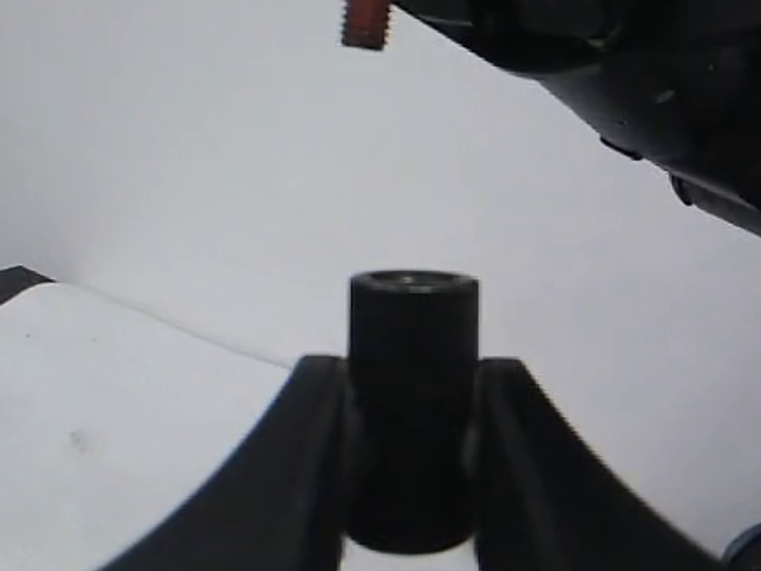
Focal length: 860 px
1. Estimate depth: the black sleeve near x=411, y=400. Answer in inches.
4.2 in or so.
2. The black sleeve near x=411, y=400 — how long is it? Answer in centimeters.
About 3.4 cm, I think.
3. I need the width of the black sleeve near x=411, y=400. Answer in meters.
I'd estimate 0.014 m.
